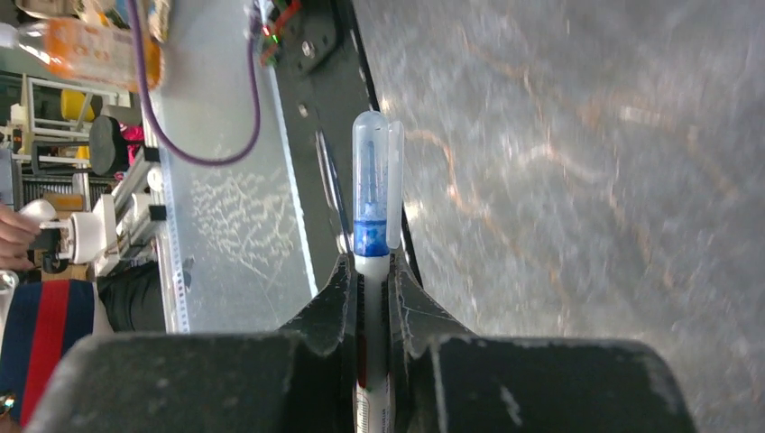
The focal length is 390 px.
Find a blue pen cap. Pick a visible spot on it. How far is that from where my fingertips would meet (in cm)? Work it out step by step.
Where the fingertips would meet: pixel (376, 261), depth ≈ 15.0 cm
Blue pen cap: pixel (370, 125), depth ≈ 11.6 cm
Forward = object depth − fingertip depth = 11.6 − 15.0 = -3.4 cm
Right of the fingertips ≈ -0.1 cm
Down from the fingertips ≈ -4.4 cm
Total distance = √(forward² + right² + down²) = √((-3.4)² + (-0.1)² + (-4.4)²) = 5.6 cm
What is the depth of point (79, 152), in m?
3.280
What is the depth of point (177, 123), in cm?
61.8
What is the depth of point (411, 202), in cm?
28.2
